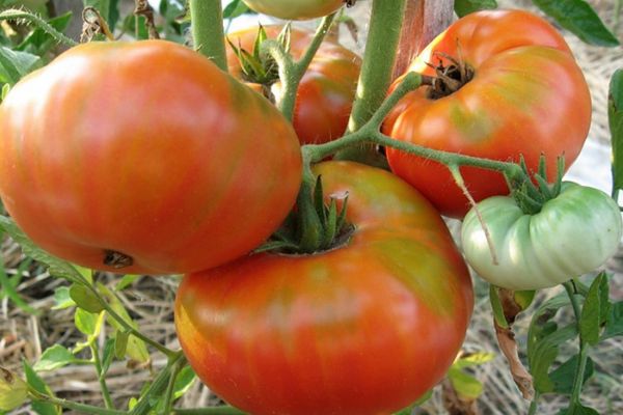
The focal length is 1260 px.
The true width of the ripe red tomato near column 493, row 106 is 3.8 inches.
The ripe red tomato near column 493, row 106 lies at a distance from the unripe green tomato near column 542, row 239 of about 3.0 inches.
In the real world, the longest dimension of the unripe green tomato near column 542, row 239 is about 2.6 inches.
